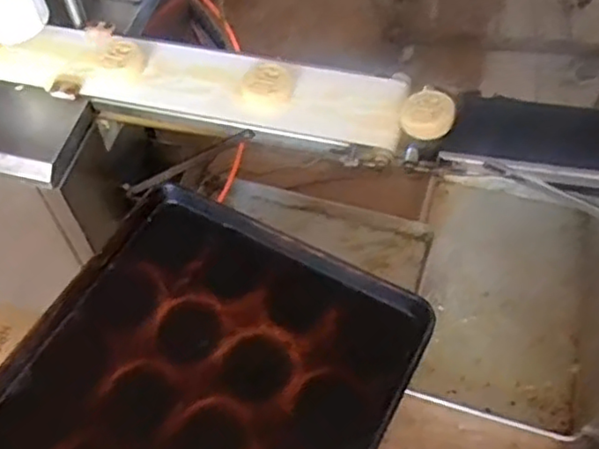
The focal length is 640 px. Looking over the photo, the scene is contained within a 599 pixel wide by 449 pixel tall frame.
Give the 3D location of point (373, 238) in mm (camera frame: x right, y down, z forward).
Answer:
(182, 34, 1616)

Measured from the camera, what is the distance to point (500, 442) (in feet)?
4.312

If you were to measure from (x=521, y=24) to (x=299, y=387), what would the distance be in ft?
5.815

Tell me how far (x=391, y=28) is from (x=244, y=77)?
3.583 ft

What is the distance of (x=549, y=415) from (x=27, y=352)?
1.084 m

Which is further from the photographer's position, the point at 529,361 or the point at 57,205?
the point at 529,361

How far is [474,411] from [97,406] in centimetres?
87.5

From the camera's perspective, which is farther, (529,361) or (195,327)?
(529,361)

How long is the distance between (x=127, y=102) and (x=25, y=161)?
0.558 feet

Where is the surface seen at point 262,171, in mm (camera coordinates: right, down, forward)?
(-98, -138, 1669)

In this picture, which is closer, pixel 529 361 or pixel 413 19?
pixel 529 361

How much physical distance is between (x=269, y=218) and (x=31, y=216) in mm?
693

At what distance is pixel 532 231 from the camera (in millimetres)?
1634

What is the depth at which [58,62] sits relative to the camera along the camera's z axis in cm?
96.3

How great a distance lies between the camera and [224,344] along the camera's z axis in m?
0.758

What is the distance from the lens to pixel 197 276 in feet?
2.580

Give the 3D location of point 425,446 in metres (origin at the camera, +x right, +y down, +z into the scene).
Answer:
(0.258, 0.455, 1.332)

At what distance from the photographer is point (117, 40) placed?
1.001 meters

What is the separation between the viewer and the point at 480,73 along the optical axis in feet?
6.407

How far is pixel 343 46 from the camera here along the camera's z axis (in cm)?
235.9

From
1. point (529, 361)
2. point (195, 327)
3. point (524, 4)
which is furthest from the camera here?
point (524, 4)

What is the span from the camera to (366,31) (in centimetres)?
231.3

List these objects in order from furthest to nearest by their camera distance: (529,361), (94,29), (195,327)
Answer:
(529,361) → (94,29) → (195,327)
